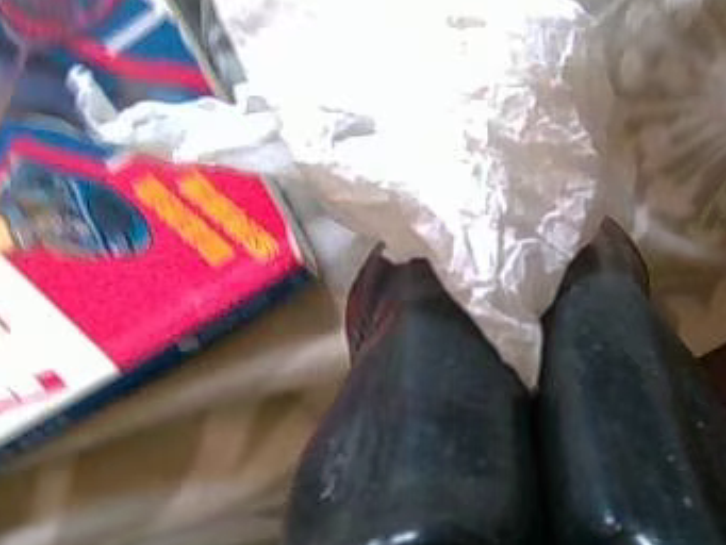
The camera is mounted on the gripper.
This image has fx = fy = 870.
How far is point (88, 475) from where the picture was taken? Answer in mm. Around 226 millimeters.
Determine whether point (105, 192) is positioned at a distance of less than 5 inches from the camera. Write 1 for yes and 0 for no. 0
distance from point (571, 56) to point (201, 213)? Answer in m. They're about 0.138 meters apart.
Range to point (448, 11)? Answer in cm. It's about 8.5 centimeters away.
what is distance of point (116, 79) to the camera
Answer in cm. Looks like 21.1 centimeters.
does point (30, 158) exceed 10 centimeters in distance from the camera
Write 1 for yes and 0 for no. 1
